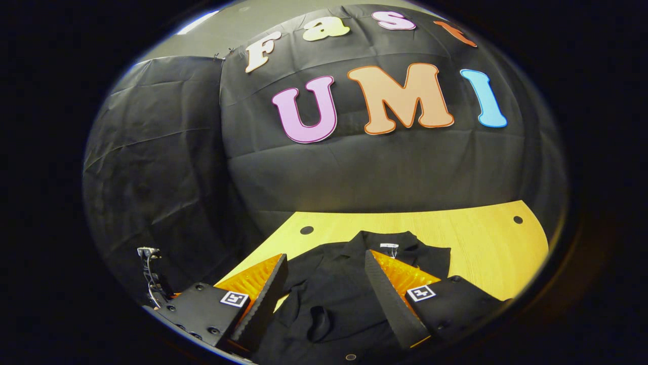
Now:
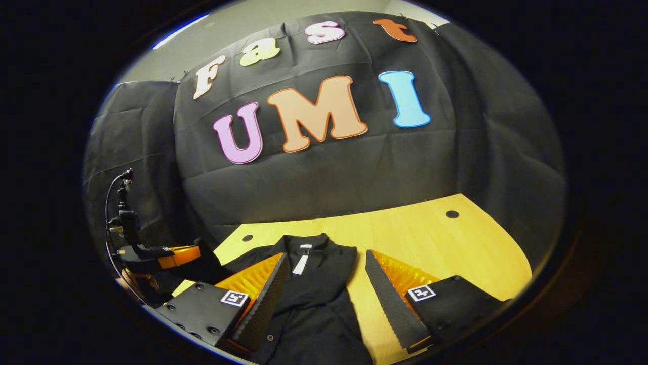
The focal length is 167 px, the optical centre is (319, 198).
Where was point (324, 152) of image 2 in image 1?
[408, 139]
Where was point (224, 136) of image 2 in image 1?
[285, 111]
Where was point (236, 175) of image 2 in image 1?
[298, 156]
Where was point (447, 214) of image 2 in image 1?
[514, 219]
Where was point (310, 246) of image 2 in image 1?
[394, 246]
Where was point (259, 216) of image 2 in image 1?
[320, 205]
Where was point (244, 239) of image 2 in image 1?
[302, 231]
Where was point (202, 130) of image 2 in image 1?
[257, 105]
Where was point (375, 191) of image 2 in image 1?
[455, 188]
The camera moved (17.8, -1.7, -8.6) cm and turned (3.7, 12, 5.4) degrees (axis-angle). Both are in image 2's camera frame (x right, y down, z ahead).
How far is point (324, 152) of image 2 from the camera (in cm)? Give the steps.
Same point in image 1: (408, 139)
Lens distortion: too large to triangulate
Depth by eye ≈ 68.2 cm
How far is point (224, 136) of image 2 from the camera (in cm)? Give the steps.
Same point in image 1: (285, 111)
Lens distortion: too large to triangulate
Depth by eye ≈ 72.4 cm
